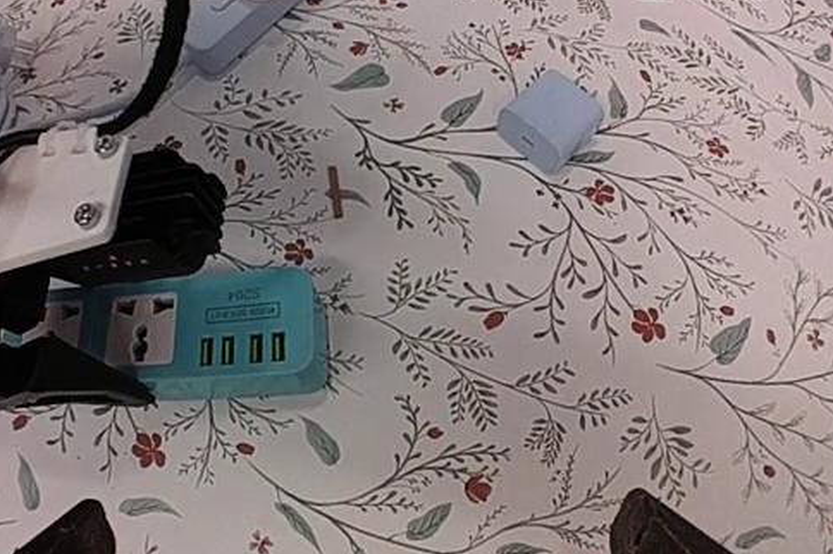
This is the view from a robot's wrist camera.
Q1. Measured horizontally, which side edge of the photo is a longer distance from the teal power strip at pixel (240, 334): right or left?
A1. right

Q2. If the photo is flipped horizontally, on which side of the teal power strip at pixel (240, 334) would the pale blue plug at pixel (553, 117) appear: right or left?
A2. left

